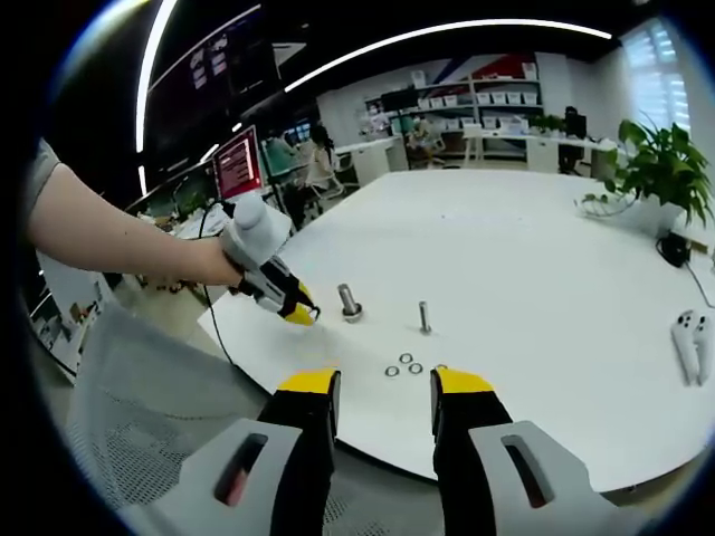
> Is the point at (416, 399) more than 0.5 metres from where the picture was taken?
no
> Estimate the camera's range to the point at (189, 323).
~1.89 metres
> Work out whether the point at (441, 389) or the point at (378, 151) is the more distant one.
the point at (378, 151)
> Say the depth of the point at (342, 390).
~0.29 metres
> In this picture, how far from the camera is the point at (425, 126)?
~4.08 metres
